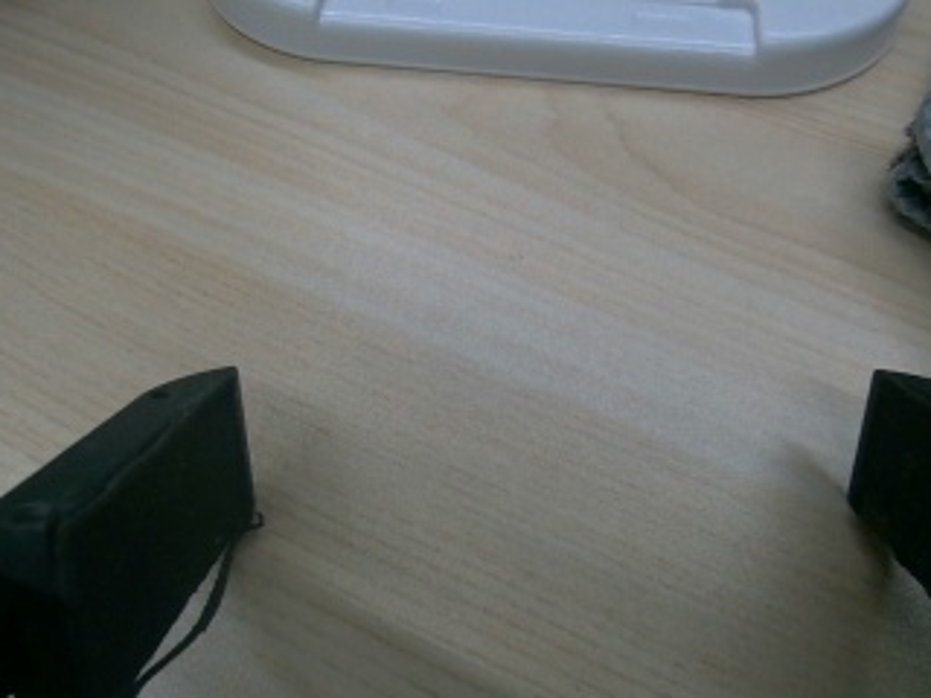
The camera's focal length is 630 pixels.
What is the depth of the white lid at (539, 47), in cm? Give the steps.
Actual span ≈ 13.5 cm
Endpoints: (274, 47), (885, 47)
Span in pixels = 885 - 274 = 611 px
Distance from the camera = focal length · actual span / span in pixels = 630 · 13.5 / 611 = 13.9 cm
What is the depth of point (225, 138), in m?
0.133
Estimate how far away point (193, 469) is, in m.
0.070
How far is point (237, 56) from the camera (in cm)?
14.4
